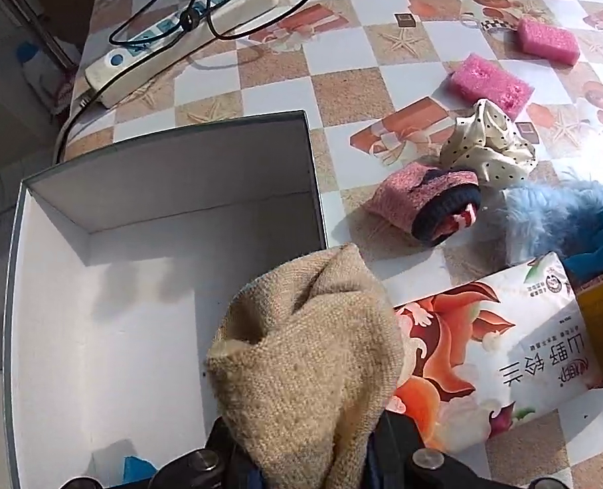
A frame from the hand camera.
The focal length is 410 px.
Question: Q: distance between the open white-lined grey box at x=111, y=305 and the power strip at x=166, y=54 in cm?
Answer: It comes to 25.4 cm.

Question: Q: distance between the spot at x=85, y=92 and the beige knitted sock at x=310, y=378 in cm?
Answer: It comes to 44.4 cm.

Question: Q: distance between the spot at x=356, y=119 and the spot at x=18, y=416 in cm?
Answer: It comes to 34.3 cm.

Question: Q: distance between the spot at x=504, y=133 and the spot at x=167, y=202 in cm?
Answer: It comes to 26.5 cm.

